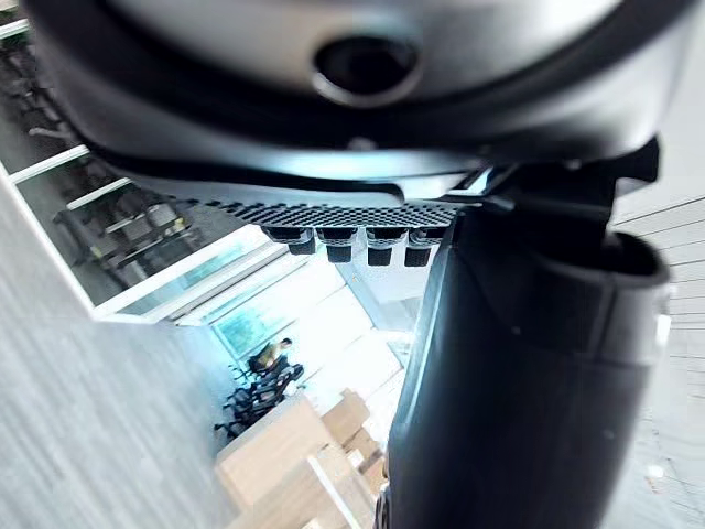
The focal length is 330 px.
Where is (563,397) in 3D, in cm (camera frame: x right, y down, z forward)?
(2.6, 1.5, 4.3)

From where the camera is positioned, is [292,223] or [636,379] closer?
[636,379]

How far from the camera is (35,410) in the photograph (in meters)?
1.16

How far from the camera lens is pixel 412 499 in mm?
61

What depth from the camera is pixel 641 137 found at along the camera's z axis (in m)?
0.04

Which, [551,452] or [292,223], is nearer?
[551,452]

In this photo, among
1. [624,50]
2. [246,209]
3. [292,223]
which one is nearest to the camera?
[624,50]

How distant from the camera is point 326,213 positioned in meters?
0.08

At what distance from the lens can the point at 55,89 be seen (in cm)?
4.2

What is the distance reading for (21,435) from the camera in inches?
40.67

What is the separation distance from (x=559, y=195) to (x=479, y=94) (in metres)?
0.02

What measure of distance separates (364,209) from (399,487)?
0.06 metres

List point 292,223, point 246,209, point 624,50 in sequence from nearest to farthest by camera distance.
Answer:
point 624,50 → point 246,209 → point 292,223

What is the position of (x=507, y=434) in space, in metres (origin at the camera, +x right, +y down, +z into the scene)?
(0.020, 0.021, 0.047)

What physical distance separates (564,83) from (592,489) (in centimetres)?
5.2

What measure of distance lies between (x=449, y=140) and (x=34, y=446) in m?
1.59

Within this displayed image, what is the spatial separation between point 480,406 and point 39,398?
1747 millimetres

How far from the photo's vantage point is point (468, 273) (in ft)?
0.16

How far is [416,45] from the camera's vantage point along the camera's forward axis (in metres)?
0.04

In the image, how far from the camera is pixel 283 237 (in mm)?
134

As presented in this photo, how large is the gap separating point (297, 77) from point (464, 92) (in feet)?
0.06

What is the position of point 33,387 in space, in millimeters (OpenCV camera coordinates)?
(-1253, 388, 1218)

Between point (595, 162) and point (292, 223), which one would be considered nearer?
point (595, 162)
